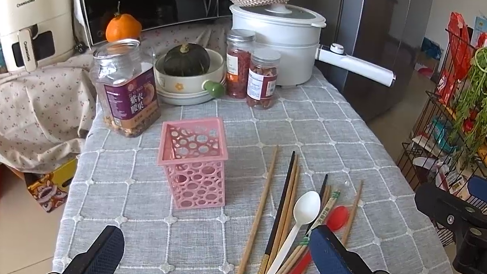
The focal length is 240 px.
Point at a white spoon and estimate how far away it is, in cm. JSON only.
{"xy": [307, 206], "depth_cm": 31.3}
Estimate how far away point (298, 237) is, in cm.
29.1
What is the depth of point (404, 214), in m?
0.30
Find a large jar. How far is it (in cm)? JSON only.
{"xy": [122, 71], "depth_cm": 35.0}
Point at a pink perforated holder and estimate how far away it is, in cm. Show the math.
Location: (193, 146)
Endpoints: (189, 119), (196, 207)
Apparent size = sqrt((196 - 189)^2 + (207 - 119)^2) = 88 px
True size: about 11.9 cm
Depth = focal length * true size / apparent size = 240 * 11.9 / 88 = 32.5 cm
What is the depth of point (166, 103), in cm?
49.5
